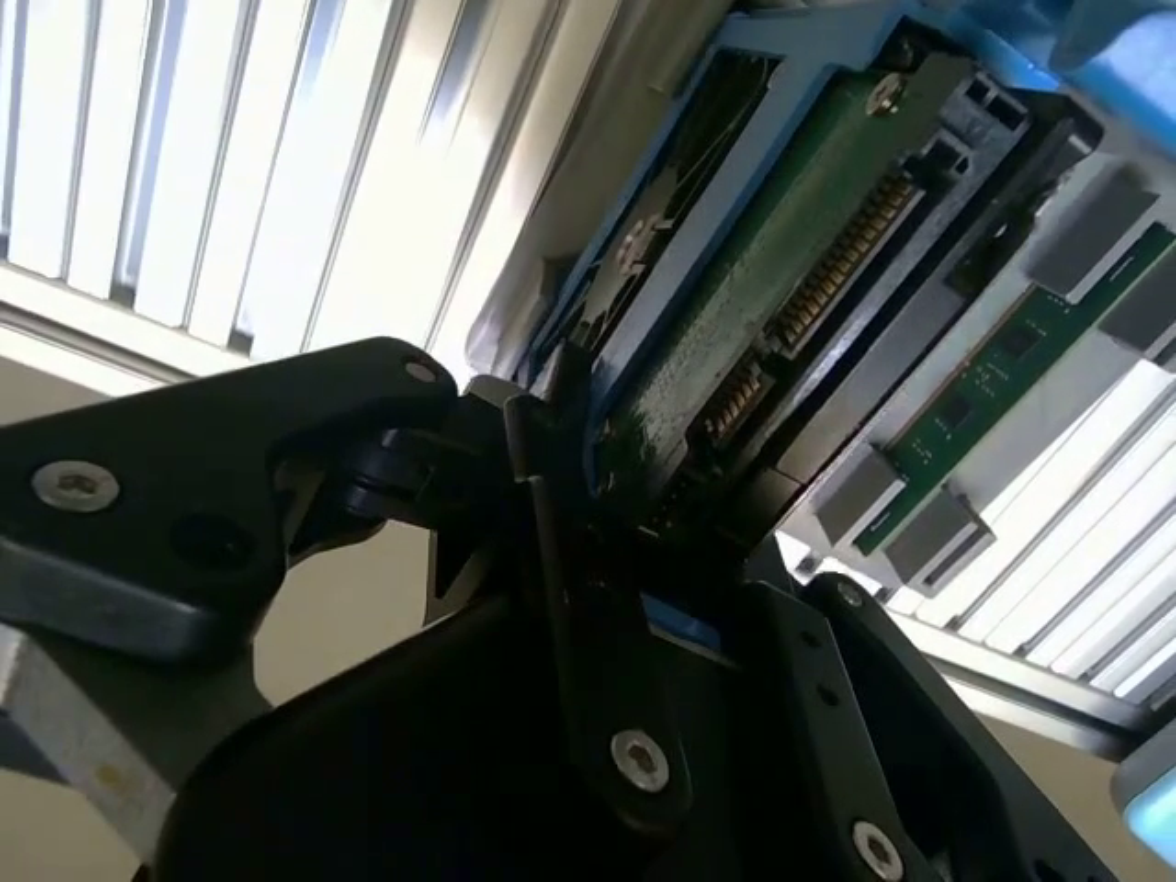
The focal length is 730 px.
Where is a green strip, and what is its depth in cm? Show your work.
Position in the image: (1042, 326)
Edges: (975, 352), (1020, 395)
Size in the image = sqrt((1020 - 975)^2 + (395 - 352)^2) = 62 px
True size ≈ 2.1 cm
Distance from the camera = focal length * true size / size in the image = 730 * 2.1 / 62 = 24.7 cm
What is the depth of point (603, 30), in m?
0.205
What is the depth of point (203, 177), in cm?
22.6
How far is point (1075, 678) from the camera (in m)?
0.341
